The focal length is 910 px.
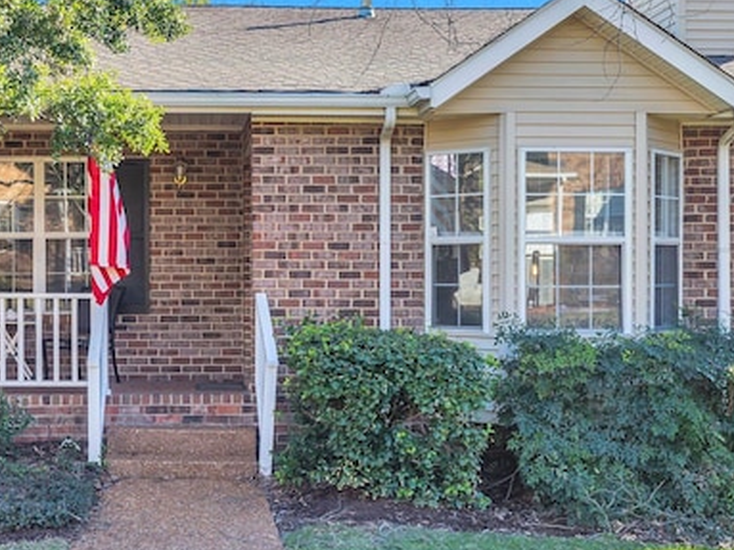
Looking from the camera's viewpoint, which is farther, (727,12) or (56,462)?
(727,12)

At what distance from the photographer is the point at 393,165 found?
791 cm

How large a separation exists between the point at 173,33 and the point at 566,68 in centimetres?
316

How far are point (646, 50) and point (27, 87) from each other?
4738mm

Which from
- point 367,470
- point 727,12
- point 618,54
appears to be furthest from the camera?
point 727,12

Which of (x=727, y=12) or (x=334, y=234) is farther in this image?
(x=727, y=12)

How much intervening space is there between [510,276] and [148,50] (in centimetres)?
447

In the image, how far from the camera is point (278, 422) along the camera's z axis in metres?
7.52

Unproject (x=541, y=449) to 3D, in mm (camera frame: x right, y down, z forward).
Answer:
(1213, 1224, 6485)

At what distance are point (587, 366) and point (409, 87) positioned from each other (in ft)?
8.65

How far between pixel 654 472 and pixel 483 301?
1.90 meters

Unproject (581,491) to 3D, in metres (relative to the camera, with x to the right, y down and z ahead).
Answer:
(1.45, 1.47, 6.31)

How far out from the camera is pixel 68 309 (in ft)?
28.9

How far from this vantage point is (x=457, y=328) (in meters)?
7.86

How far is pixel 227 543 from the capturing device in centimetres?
535

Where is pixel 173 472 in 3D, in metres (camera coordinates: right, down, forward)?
(-1.49, 1.52, 6.85)

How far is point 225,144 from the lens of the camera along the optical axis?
9066 mm

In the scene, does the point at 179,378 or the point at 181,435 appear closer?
the point at 181,435

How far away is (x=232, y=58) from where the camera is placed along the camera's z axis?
8862mm

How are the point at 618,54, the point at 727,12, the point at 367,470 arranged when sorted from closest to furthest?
the point at 367,470 → the point at 618,54 → the point at 727,12

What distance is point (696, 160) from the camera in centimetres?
840

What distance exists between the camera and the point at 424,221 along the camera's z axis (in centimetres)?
794

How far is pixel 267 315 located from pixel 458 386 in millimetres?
1692
